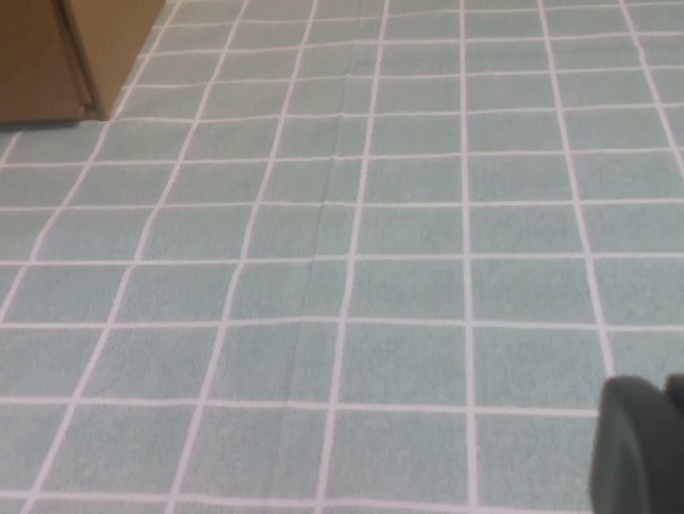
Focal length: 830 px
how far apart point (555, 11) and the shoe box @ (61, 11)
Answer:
11.5 in
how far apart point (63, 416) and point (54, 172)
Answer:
6.7 in
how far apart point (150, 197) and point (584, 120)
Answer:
8.6 in
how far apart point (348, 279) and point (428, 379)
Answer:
2.6 in
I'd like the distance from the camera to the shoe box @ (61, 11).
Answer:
16.6 in
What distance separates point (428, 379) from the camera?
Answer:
11.7 in
